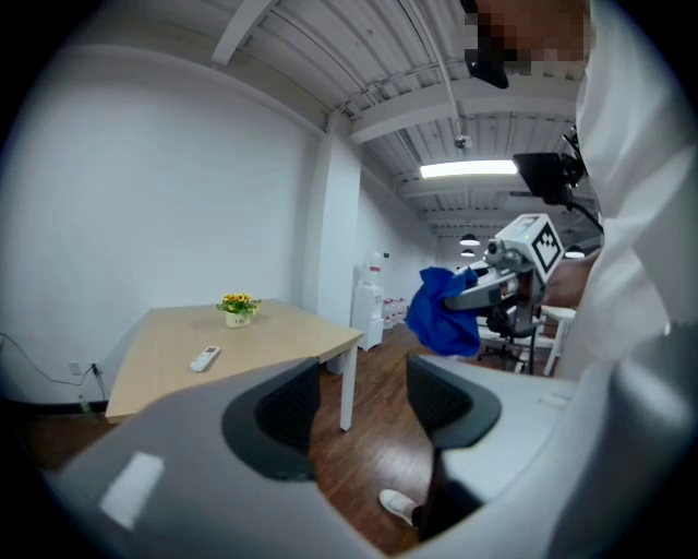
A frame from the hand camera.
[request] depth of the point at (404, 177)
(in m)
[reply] Its depth is about 2.438 m.
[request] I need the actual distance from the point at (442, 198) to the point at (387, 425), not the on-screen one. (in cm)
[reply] It comes to 364.9 cm.
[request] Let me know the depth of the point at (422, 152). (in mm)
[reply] Close to 1785 mm.
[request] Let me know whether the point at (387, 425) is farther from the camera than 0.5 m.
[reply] yes
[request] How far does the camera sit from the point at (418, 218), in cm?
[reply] I'd estimate 347.2 cm.
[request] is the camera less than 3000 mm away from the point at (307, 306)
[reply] yes
